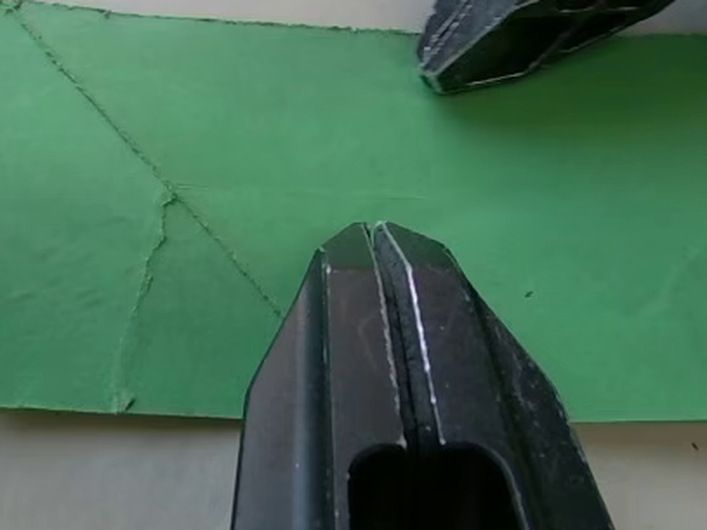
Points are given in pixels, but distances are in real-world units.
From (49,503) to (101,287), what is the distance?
0.028m

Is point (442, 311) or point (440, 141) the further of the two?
point (440, 141)

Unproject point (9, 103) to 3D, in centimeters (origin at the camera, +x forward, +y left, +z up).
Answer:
(10.5, 5.5, 2.6)

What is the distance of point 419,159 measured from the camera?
0.110 m

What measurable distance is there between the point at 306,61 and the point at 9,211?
54mm

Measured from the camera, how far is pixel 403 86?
0.383 ft

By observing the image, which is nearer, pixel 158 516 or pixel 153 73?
pixel 158 516

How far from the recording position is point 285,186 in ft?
0.343

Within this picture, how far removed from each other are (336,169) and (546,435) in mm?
57

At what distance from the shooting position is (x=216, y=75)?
0.113 m

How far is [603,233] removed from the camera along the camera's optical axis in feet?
0.353

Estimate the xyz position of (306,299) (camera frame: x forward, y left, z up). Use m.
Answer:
(0.074, 0.005, -0.004)

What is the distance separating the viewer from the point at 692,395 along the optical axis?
0.319 feet

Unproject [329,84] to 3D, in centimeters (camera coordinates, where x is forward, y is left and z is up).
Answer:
(11.5, 0.4, 3.1)

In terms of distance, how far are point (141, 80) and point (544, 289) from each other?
0.237 ft

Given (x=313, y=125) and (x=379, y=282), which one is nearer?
(x=379, y=282)

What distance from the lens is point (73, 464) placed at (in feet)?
0.279

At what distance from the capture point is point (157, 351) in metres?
0.090

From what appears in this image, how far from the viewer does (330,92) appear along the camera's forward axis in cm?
11.4

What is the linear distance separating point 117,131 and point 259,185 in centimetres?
2.4

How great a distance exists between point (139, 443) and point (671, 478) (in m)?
0.070
